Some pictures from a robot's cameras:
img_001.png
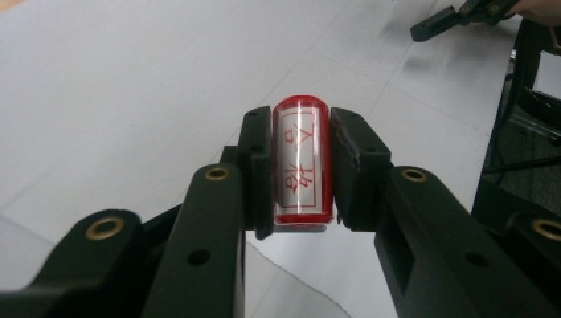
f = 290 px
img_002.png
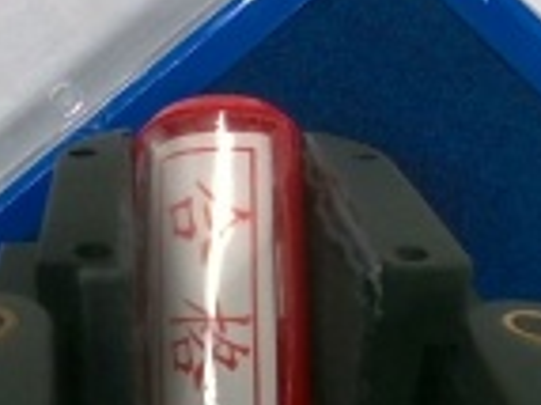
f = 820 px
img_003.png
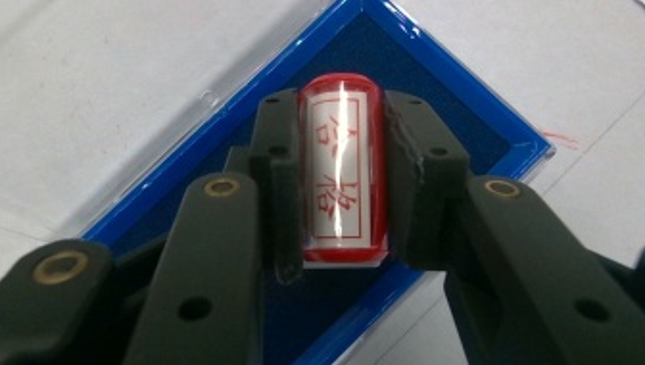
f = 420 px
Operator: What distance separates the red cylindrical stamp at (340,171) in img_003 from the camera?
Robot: The camera is 10.2 cm from the red cylindrical stamp at (340,171) in img_003.
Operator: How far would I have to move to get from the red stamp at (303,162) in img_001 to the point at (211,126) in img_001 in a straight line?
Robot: My estimate is 17.0 cm.
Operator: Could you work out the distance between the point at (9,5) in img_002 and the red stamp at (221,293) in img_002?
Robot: Looks like 8.8 cm.
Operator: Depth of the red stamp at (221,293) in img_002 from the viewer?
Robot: The red stamp at (221,293) in img_002 sits about 10.1 cm away.
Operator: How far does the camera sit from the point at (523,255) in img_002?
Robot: Approximately 13.4 cm.
